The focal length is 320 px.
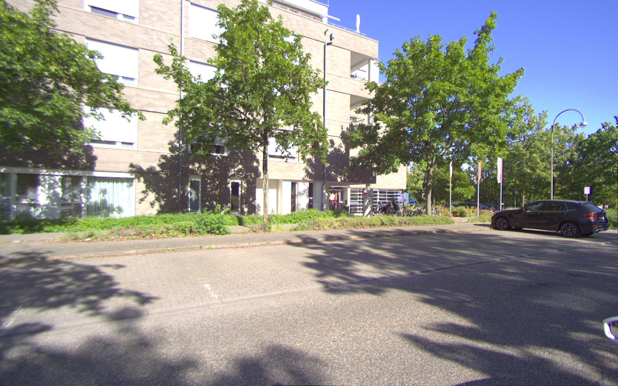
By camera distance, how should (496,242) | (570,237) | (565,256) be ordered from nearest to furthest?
(565,256) → (496,242) → (570,237)

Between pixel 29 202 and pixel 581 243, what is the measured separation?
2143cm

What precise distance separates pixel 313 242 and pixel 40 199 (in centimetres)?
1218

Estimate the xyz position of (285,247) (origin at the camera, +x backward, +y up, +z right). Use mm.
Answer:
(-9103, -1443, -754)

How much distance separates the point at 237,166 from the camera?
17.5 m

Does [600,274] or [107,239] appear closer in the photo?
[600,274]

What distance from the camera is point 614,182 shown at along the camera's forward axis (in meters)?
39.2

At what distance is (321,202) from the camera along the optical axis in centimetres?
2038

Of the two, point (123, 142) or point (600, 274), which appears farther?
point (123, 142)

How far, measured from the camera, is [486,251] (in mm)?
8823

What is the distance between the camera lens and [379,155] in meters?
18.3

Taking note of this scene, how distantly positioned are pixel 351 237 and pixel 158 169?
33.7 feet

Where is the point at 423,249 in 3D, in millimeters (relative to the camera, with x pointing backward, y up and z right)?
(-9037, -1491, 3194)

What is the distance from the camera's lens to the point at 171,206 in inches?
625

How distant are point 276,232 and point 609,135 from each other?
3813 cm

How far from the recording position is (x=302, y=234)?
36.0 feet

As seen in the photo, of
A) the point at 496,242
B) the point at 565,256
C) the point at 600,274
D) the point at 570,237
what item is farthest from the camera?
the point at 570,237

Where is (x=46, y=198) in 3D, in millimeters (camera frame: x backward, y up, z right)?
(-13561, -141, -11318)

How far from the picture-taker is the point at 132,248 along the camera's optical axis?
26.3 feet

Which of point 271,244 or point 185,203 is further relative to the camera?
point 185,203

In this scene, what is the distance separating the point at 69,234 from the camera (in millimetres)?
9285

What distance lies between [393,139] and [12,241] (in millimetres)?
15906

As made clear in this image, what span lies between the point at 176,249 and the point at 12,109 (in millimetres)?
4713
